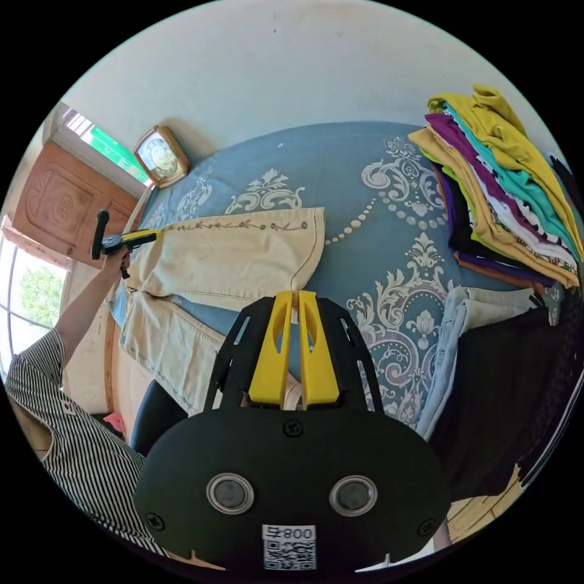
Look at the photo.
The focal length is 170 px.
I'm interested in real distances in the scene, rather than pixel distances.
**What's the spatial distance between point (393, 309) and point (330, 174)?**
Roughly 38.5 cm in a straight line.

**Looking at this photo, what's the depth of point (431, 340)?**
It's about 24.1 cm away.

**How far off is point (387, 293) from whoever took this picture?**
Estimated at 28.7 cm.

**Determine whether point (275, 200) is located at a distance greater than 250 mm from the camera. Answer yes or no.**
Yes

